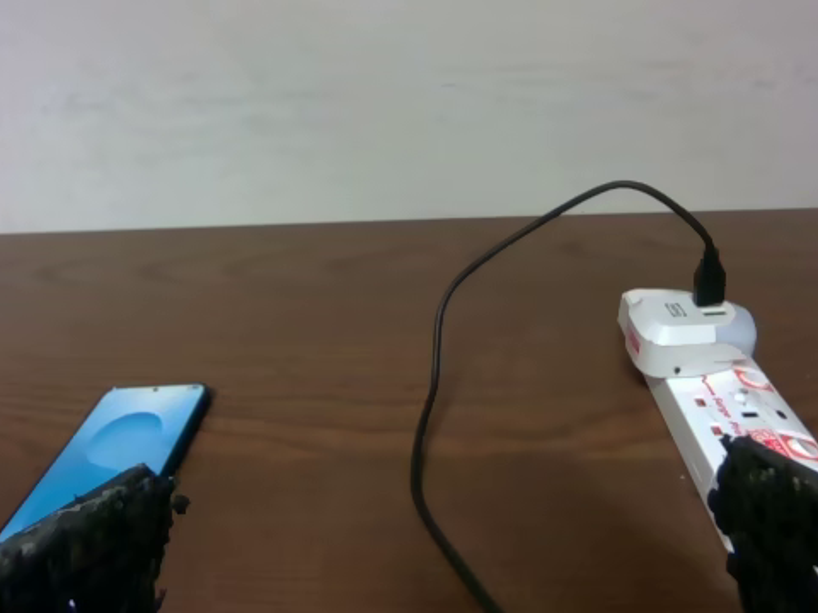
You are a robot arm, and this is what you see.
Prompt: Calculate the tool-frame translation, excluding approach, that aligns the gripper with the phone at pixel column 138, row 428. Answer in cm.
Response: Left 17.8 centimetres and down 14.1 centimetres.

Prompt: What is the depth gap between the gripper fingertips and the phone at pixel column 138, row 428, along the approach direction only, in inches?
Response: 8.1 inches.

